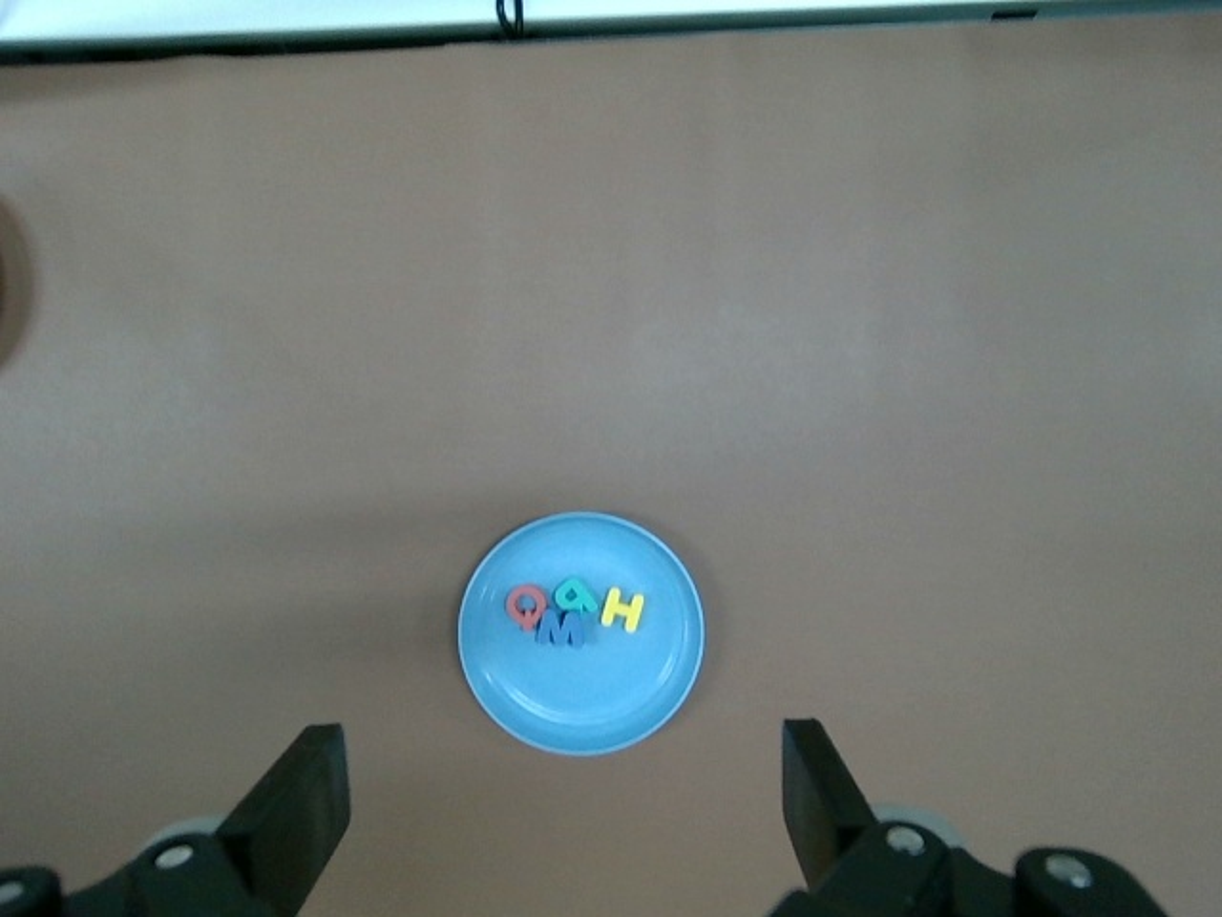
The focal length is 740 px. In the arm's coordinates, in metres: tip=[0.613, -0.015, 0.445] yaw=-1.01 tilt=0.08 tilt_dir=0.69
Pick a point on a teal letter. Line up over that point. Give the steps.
Teal letter: pixel (575, 597)
Going straight down, the gripper lands at: (602, 516)
Offset right in the picture ~ -0.023 m
Offset up in the picture ~ -0.067 m
Picture right, in the arm's axes = (cos(yaw), sin(yaw)) = (cos(-1.01), sin(-1.01)) = (0.532, -0.847)
Picture up, in the arm's axes = (-sin(yaw), cos(yaw)) = (0.847, 0.532)
Move = offset right * picture right + offset up * picture up = -0.023 * (0.532, -0.847) + (-0.067) * (0.847, 0.532) = (-0.069, -0.016) m
Target = tip + move = (0.613, -0.015) + (-0.069, -0.016) = (0.544, -0.031) m
Distance to move = sqrt((-0.069)**2 + (-0.016)**2) = 0.071 m
Lined up to begin with (within 0.02 m)? 0.071 >= 0.02, so no
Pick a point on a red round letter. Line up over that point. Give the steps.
Red round letter: pixel (524, 608)
Going straight down, the gripper lands at: (602, 516)
Offset right in the picture ~ -0.065 m
Offset up in the picture ~ -0.076 m
Picture right, in the arm's axes = (cos(yaw), sin(yaw)) = (cos(-1.01), sin(-1.01)) = (0.532, -0.847)
Picture up, in the arm's axes = (-sin(yaw), cos(yaw)) = (0.847, 0.532)
Move = offset right * picture right + offset up * picture up = -0.065 * (0.532, -0.847) + (-0.076) * (0.847, 0.532) = (-0.099, 0.015) m
Target = tip + move = (0.613, -0.015) + (-0.099, 0.015) = (0.514, 0.000) m
Distance to move = sqrt((-0.099)**2 + 0.015**2) = 0.100 m
Lined up to begin with (within 0.02 m)? 0.100 >= 0.02, so no
